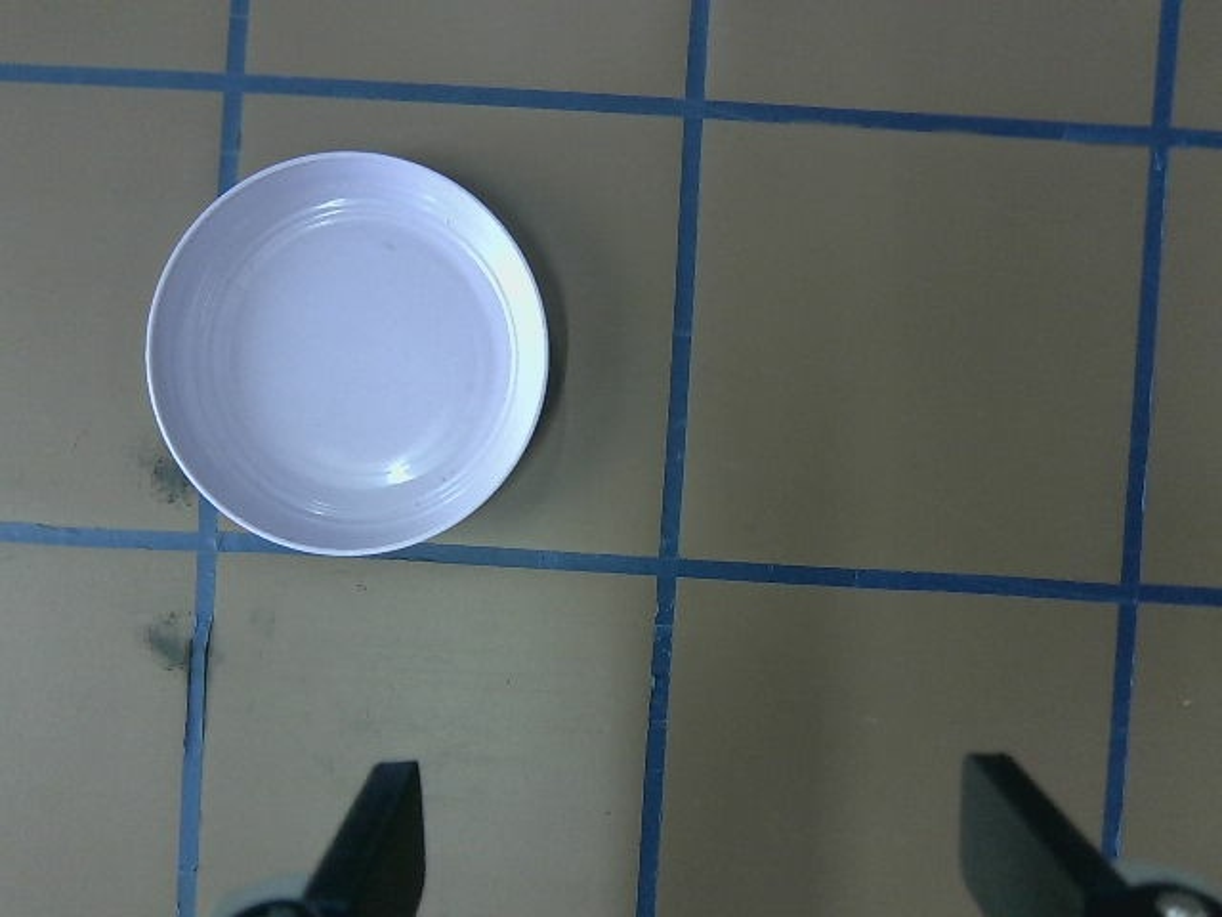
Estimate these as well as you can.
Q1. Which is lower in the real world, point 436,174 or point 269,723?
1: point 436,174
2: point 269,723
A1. 2

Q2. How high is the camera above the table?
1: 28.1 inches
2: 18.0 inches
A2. 2

